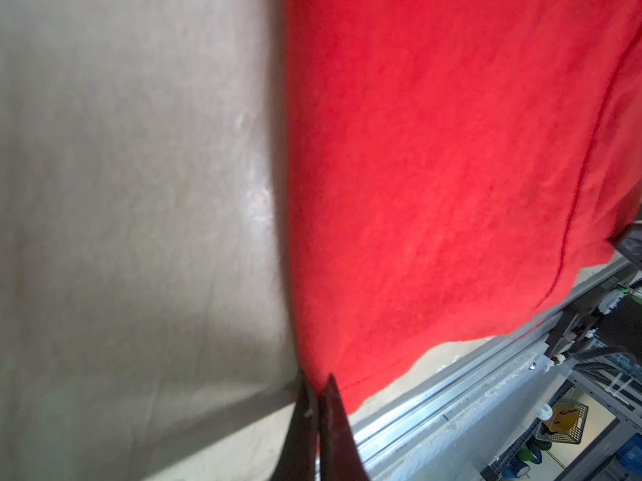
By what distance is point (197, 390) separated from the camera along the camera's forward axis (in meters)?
0.072

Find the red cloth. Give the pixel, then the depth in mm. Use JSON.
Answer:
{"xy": [447, 187], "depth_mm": 77}

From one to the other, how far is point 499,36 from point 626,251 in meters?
0.164

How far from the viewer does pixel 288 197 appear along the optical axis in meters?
0.058

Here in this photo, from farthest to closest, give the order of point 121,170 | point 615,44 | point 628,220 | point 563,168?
point 628,220, point 563,168, point 615,44, point 121,170

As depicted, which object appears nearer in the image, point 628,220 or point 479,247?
point 479,247

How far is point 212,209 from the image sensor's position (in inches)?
2.03

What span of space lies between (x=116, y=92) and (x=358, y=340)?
0.089 metres

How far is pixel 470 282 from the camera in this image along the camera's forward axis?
0.112 m

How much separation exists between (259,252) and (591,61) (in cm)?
11.7

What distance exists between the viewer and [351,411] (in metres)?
0.113

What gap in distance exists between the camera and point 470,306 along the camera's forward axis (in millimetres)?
120

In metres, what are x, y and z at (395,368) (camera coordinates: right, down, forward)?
(0.031, 0.050, 0.116)

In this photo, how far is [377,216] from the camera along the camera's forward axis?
0.070 meters

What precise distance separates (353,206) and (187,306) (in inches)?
1.68

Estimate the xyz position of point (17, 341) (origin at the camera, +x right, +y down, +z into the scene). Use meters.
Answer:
(-0.052, 0.016, 0.046)

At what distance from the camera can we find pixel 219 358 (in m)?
0.070

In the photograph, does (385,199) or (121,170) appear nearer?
(121,170)
